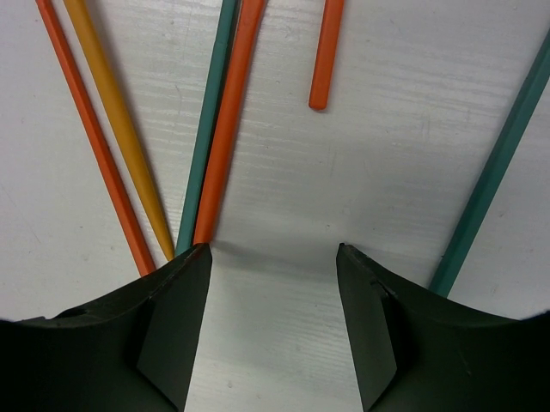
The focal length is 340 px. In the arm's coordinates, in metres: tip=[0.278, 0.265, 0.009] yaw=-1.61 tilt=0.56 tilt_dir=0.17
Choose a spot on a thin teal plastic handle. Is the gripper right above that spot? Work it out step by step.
Thin teal plastic handle: at (535, 81)
Going straight down, the gripper lands at: (273, 247)
Gap right in the image ~ 0.093 m
Gap up in the image ~ 0.069 m
Image right, in the arm's axes = (cos(yaw), sin(yaw)) = (cos(-1.61), sin(-1.61)) = (-0.039, -0.999)
Image up, in the arm's axes = (-sin(yaw), cos(yaw)) = (0.999, -0.039)
Move = gap right * image right + gap up * image up = 0.093 * (-0.039, -0.999) + 0.069 * (0.999, -0.039) = (0.065, -0.096) m
Target = tip + move = (0.278, 0.265) + (0.065, -0.096) = (0.343, 0.169) m
Distance to move = sqrt(0.065**2 + (-0.096)**2) = 0.116 m
Lined up (within 0.02 m)? 0.116 >= 0.02, so no
